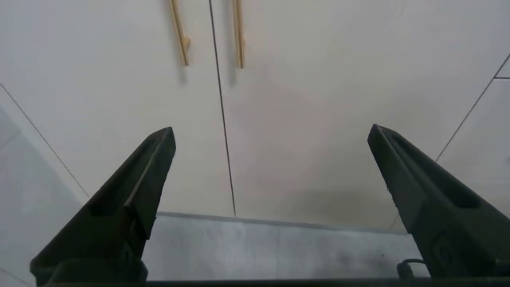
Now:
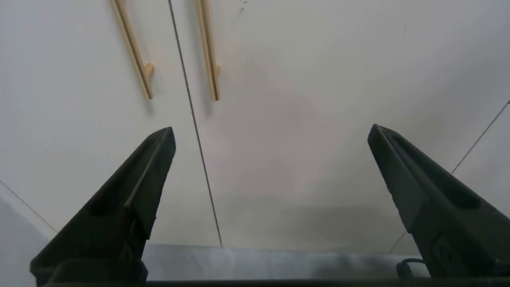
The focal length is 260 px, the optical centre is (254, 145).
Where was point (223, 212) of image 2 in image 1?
[239, 181]
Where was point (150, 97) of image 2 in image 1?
[186, 65]
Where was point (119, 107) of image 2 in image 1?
[158, 75]
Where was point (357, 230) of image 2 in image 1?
[360, 204]
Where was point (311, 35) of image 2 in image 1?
[322, 14]
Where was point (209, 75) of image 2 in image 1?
[237, 45]
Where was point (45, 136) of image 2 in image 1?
[93, 102]
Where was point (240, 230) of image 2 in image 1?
[252, 201]
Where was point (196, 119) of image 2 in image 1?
[222, 88]
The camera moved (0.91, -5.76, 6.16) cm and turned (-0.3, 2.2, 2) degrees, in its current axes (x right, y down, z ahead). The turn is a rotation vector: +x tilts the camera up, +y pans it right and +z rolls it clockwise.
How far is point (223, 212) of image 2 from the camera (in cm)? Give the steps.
Same point in image 1: (239, 181)
Lens distortion: small
Without the rotation = (239, 181) rotated by (0.3, -2.2, -2) degrees = (230, 180)
Parallax in y = 180 - 212 = -32 px
Pixels from centre = 180 - 145 = 35 px
Depth = (focal length * move down - pixels from centre * move ahead) / parallax = (260 * (-5.76) - 35 * 6.16) / (-32) = (-1497.6 - 215.6) / (-32) = -1713.2 / (-32) = 53.5 cm
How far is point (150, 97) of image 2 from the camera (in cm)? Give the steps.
Same point in image 1: (186, 65)
Lens distortion: small
Without the rotation = (186, 65) rotated by (0.3, -2.2, -2) degrees = (172, 65)
Parallax in y = 65 - 97 = -32 px
Pixels from centre = 65 - 145 = -80 px
Depth = (focal length * move down - pixels from centre * move ahead) / parallax = (260 * (-5.76) - (-80) * 6.16) / (-32) = (-1497.6 - (-492.8)) / (-32) = -1004.8 / (-32) = 31.4 cm
